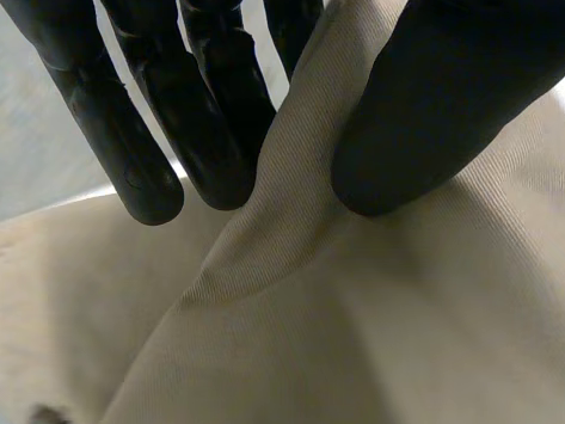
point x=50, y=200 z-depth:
0.627 meters
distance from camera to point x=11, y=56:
0.564 meters
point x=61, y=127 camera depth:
0.611 meters
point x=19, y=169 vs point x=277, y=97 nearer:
point x=19, y=169
